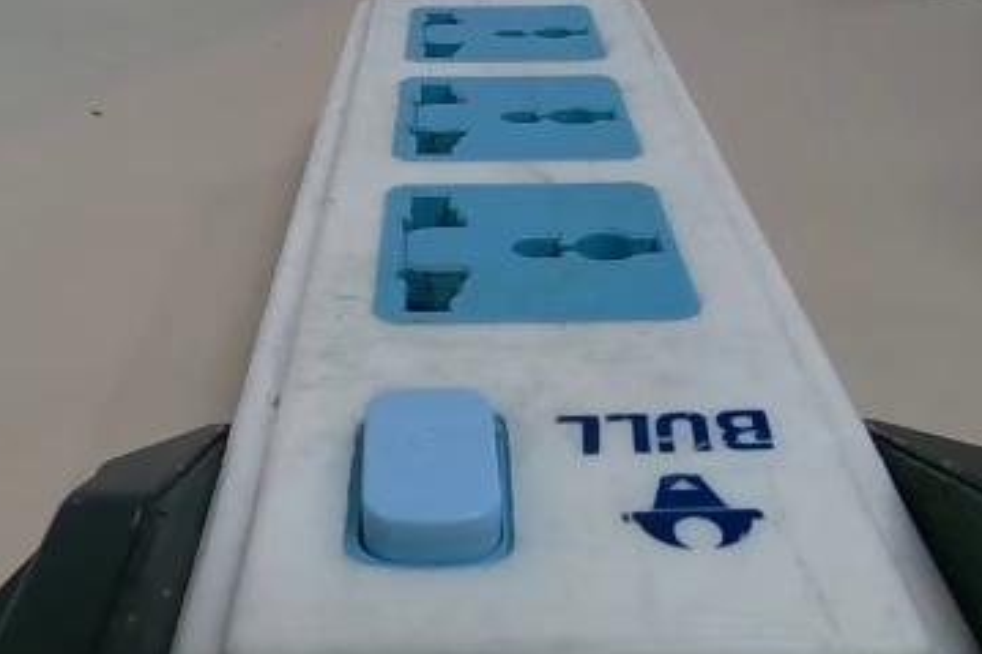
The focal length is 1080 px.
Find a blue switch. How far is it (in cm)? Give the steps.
Position in the image: (428, 477)
Edges: (351, 478), (510, 478)
Size in the image = 510 - 351 = 159 px
Real size ≈ 1.2 cm
Distance = focal length · real size / size in the image = 1080 · 1.2 / 159 = 8.2 cm
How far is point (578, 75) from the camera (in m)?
0.168
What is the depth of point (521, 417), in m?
0.093
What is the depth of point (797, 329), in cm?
10.5
